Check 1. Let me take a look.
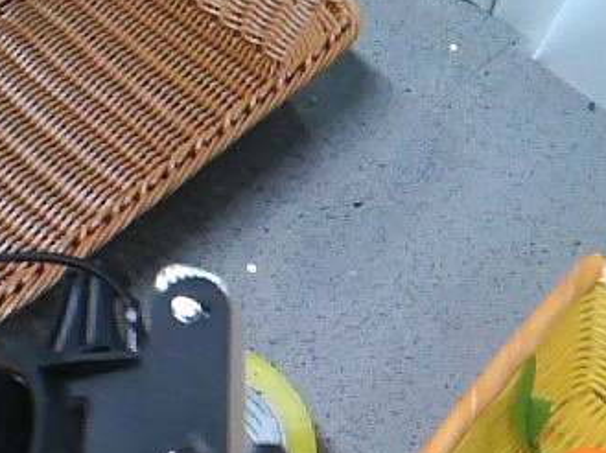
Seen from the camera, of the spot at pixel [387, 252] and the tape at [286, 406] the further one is the spot at pixel [387, 252].
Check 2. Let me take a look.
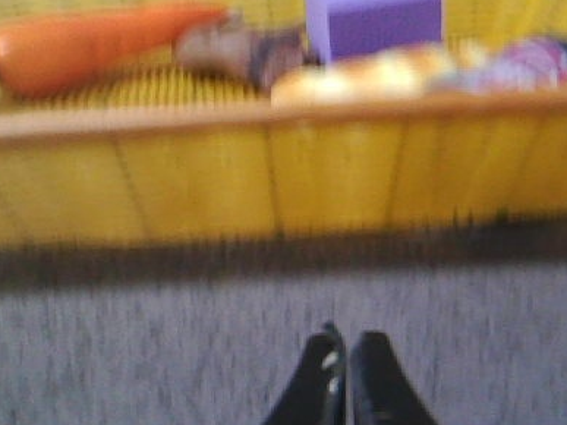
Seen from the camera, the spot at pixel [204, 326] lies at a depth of 235 mm.
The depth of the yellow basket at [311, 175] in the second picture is 230 mm.
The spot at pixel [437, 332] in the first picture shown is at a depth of 524 mm.
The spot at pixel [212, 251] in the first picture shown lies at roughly 530 mm from the camera.
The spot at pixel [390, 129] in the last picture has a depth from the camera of 209 mm.
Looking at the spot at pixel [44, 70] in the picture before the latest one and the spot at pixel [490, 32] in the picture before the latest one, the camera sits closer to the spot at pixel [44, 70] in the picture before the latest one.
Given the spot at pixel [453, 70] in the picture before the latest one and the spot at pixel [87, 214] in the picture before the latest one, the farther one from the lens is the spot at pixel [453, 70] in the picture before the latest one.
